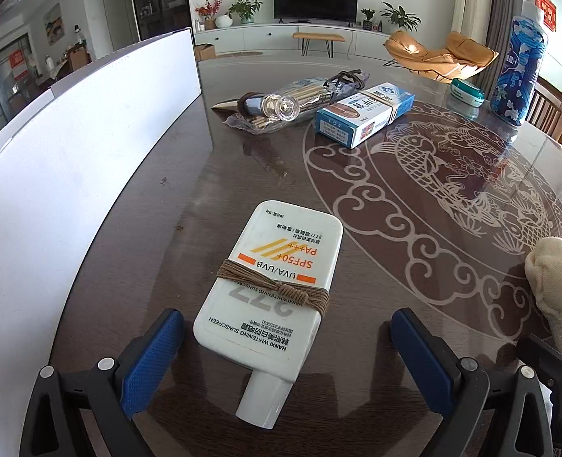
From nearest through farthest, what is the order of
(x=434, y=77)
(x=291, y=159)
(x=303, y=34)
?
1. (x=291, y=159)
2. (x=434, y=77)
3. (x=303, y=34)

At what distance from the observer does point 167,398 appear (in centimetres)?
8.9

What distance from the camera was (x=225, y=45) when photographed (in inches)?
87.75

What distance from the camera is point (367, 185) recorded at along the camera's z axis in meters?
0.172

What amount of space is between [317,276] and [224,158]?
0.133 m

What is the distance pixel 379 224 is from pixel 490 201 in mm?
130

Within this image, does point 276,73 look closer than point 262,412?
No

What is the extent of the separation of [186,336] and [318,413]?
0.073m

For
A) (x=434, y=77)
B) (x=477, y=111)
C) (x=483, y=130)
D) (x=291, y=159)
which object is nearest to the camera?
(x=291, y=159)

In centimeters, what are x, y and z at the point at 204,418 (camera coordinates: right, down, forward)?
(-3.5, 8.5, 8.4)

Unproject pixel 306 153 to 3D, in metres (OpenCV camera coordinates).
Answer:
(0.021, -0.062, 0.196)

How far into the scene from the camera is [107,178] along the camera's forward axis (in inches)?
6.18

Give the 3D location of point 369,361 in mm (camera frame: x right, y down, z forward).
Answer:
(42, 62, 99)

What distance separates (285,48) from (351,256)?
2.845 m

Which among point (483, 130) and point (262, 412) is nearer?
point (262, 412)

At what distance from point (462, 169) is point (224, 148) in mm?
226

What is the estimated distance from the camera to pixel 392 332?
0.337ft

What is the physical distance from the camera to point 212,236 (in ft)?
0.481

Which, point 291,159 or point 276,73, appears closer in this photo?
point 291,159

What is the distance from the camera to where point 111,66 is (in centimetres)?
12.7

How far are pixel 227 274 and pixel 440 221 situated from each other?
145mm

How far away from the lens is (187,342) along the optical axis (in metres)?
0.107

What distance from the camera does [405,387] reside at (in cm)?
8.9
